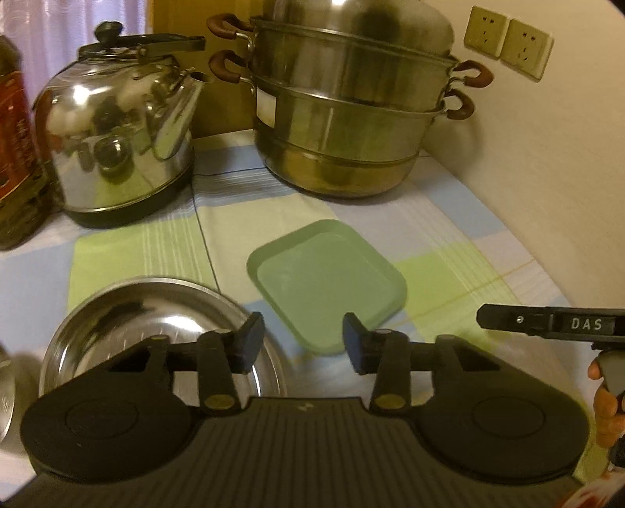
The 3D distance between the tall stacked steamer pot at <351, 117> and the pale green square plate at <328, 285> comes to 187 millimeters.
In the depth comparison of the pale green square plate at <328, 285> and the shiny steel bowl at <156, 324>, the closer one is the shiny steel bowl.
Between the surface at <172, 117> and the tall stacked steamer pot at <351, 117>, the one more in the foreground is the surface at <172, 117>.
The steel kettle at <116, 136> has a depth from the camera of 259 millimeters.
Along the camera's viewing axis, the surface at <392, 235> is 372 millimeters out.
Relative to the camera, the surface at <216, 170> sits at a depth of 418 millimeters.
